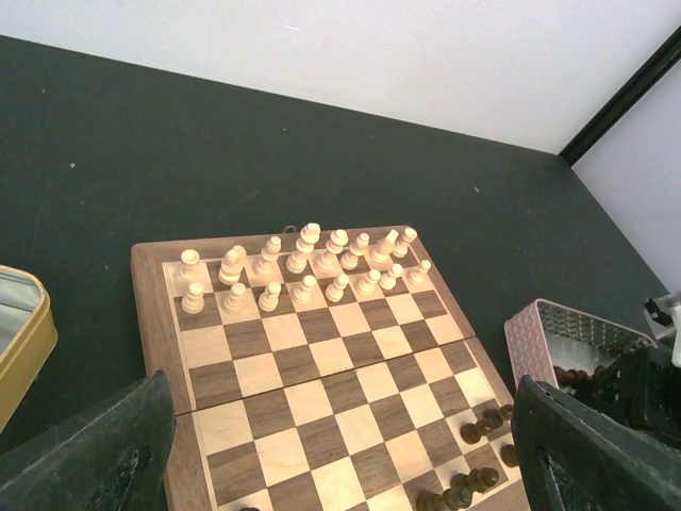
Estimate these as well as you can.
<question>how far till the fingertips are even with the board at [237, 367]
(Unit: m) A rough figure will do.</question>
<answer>0.16 m</answer>
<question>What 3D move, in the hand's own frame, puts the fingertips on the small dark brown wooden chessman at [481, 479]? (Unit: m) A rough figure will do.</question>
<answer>right 0.09 m, down 0.18 m, forward 0.12 m</answer>
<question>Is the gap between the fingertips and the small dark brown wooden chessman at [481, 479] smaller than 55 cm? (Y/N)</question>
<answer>Y</answer>
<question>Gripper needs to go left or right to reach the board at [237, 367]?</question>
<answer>left</answer>
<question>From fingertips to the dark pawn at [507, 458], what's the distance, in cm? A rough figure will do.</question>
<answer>30 cm</answer>
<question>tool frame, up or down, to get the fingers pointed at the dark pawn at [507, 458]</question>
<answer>down</answer>
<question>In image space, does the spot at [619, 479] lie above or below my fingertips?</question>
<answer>below</answer>
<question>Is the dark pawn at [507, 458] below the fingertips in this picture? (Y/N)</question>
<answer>Y</answer>
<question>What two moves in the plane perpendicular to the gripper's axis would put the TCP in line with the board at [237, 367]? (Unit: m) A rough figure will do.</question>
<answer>left 0.08 m, down 0.13 m</answer>
